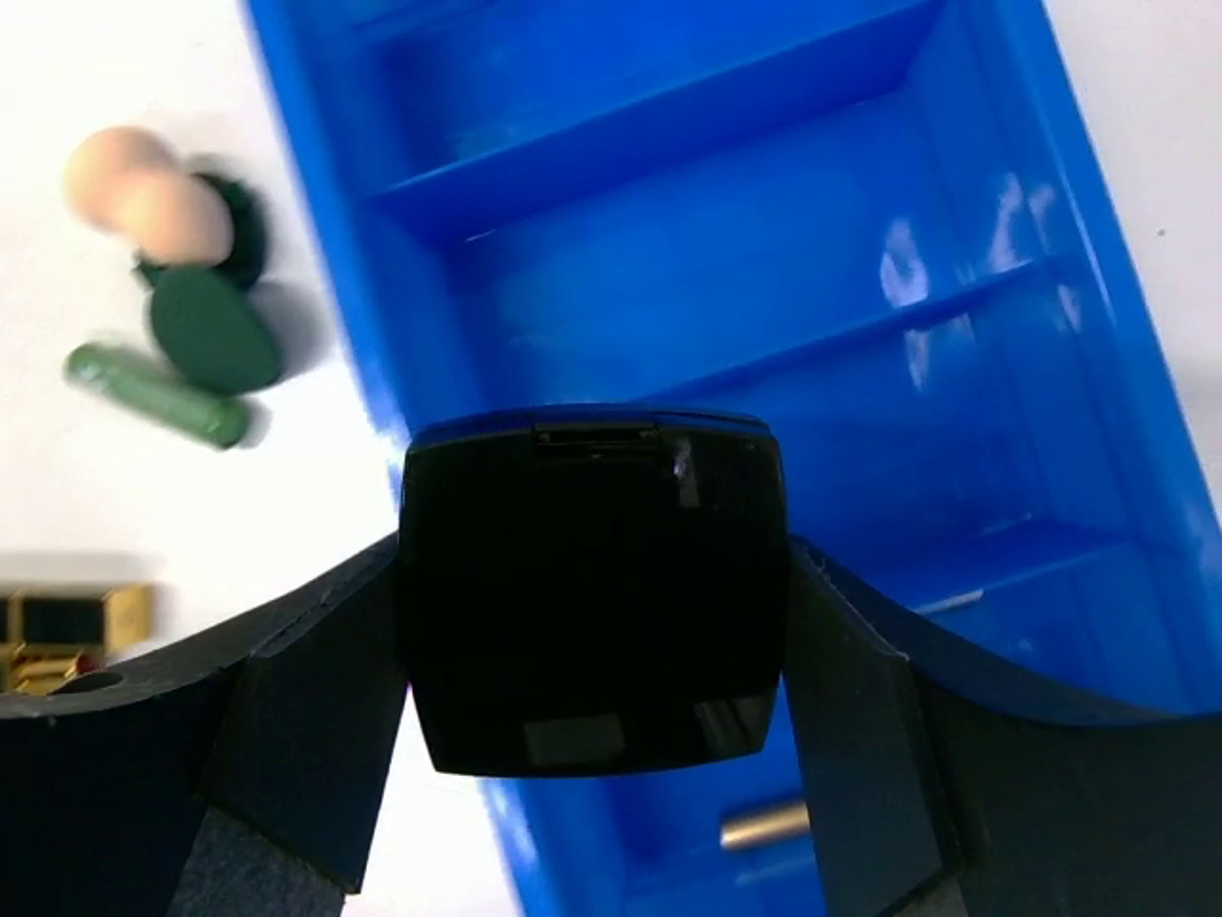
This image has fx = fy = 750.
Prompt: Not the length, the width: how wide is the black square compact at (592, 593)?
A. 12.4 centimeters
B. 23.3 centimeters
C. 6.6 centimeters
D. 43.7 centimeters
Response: C.

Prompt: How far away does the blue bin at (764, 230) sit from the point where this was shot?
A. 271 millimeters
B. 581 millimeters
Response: A.

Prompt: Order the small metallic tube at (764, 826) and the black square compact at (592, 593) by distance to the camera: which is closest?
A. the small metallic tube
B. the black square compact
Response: B.

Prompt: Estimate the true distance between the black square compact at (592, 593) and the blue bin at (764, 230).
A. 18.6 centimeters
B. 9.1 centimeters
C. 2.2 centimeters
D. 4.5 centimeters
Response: A.

